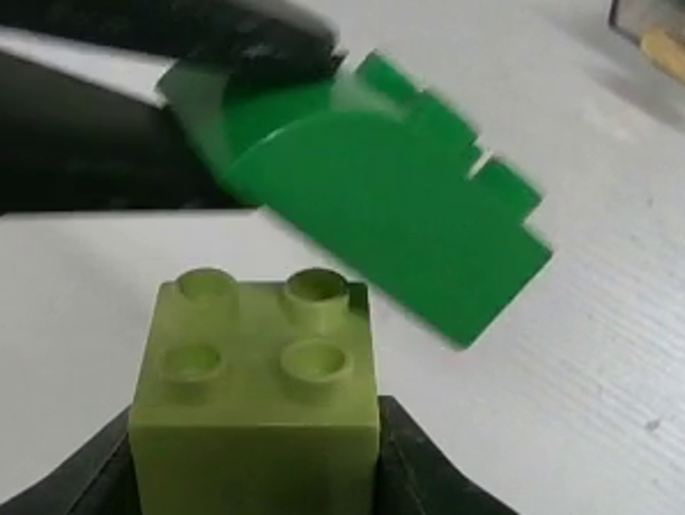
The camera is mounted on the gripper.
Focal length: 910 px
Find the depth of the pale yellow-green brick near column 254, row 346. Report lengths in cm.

12.4 centimeters

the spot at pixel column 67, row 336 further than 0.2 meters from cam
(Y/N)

Y

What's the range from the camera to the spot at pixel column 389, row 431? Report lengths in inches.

4.8 inches

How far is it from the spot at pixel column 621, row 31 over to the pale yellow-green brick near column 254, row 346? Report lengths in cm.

28.4 centimeters

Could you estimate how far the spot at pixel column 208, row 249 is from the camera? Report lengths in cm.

37.2 centimeters

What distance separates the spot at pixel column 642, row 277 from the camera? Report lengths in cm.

34.0 centimeters

